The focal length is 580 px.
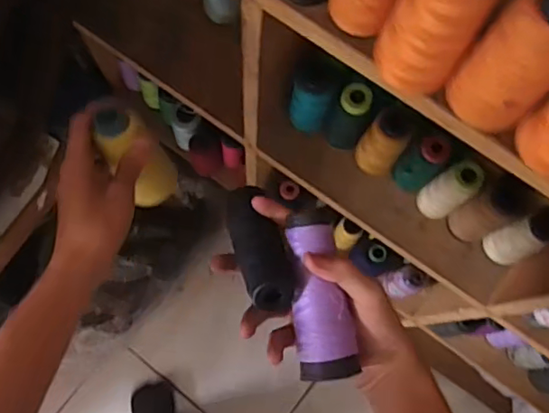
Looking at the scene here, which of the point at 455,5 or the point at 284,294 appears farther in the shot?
the point at 284,294

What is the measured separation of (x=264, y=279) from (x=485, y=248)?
376mm

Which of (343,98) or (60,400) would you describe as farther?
(60,400)

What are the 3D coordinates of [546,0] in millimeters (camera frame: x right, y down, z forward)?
(126, -95, 274)

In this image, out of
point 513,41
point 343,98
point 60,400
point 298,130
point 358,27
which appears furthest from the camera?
point 60,400

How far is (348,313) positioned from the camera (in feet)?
1.34

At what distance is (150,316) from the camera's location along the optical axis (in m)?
1.28

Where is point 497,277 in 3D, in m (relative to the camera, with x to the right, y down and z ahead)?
(0.256, 0.082, 0.677)

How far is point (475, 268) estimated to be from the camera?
68.7 cm

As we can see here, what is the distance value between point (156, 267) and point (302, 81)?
641 millimetres

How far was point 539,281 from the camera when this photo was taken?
59.5 centimetres

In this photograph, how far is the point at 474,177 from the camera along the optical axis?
58.9cm

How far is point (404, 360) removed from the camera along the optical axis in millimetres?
414

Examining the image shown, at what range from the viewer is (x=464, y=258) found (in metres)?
0.69

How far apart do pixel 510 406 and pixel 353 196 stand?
2.271 feet

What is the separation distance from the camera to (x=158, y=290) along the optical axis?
1186 mm

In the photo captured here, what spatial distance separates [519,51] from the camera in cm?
30.0

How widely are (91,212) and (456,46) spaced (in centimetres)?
27.3

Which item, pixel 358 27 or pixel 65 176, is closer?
pixel 358 27

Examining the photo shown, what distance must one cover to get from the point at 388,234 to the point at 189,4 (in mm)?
379

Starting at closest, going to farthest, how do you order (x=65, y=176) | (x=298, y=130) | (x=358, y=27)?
1. (x=358, y=27)
2. (x=65, y=176)
3. (x=298, y=130)

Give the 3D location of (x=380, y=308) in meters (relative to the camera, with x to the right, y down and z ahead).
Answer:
(0.074, 0.072, 0.411)

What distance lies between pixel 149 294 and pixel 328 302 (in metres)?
0.82
